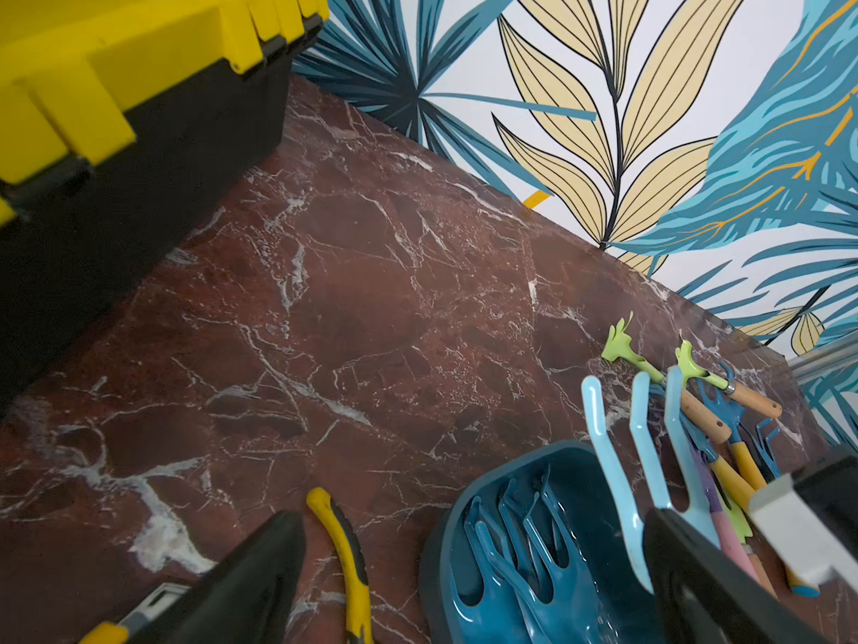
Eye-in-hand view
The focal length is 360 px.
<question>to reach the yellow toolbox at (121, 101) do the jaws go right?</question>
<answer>no</answer>
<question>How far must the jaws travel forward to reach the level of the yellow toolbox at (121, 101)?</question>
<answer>about 0.107 meters</answer>
